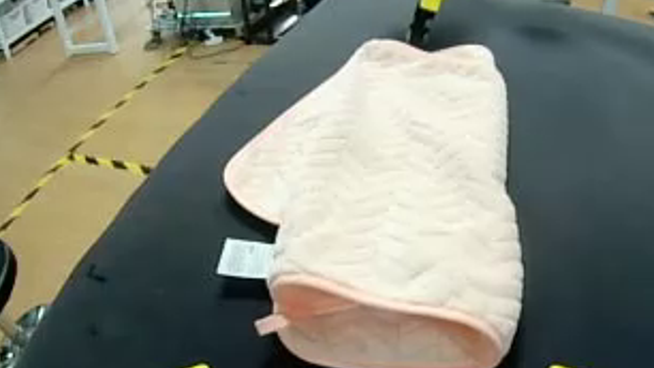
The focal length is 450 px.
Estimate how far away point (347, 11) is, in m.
0.692
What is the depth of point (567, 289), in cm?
30.1
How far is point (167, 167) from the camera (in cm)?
41.2
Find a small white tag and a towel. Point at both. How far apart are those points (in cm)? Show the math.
Small white tag: pixel (248, 259), depth ≈ 31.1 cm
Towel: pixel (377, 176), depth ≈ 34.1 cm
Offset in the image plane ≈ 10.9 cm
Depth offset = 34.1 - 31.1 = 3.0 cm
Straight-line distance = √(offset in the image plane² + depth offset²) = √(10.9² + 3.0²) = 11.3 cm
